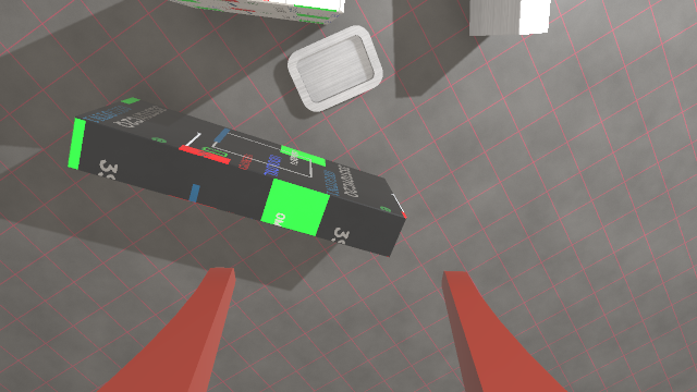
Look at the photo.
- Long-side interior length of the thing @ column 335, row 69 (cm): 6.0 cm
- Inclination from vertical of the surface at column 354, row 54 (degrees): 90 deg
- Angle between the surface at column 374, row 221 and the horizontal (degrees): 0 deg
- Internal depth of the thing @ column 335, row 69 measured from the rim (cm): 0.8 cm
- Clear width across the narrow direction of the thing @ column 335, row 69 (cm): 4.0 cm
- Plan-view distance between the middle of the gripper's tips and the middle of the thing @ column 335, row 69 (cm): 4.1 cm
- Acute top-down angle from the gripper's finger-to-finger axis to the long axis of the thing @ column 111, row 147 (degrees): 18 deg
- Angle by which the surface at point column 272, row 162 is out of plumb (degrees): 0 deg
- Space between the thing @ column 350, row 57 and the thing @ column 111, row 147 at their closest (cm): 4.2 cm
